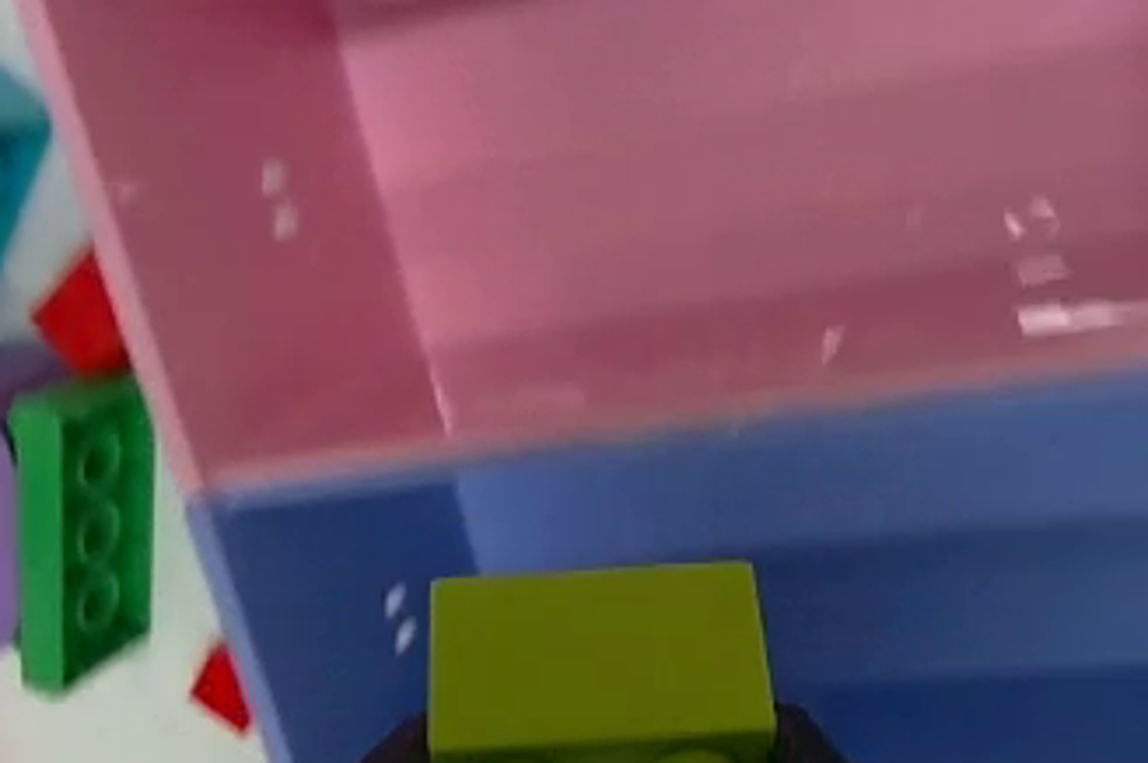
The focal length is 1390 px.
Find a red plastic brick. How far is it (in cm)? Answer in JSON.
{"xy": [75, 320], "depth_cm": 26.6}
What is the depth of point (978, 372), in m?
0.168
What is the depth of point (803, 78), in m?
0.226
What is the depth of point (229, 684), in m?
0.305
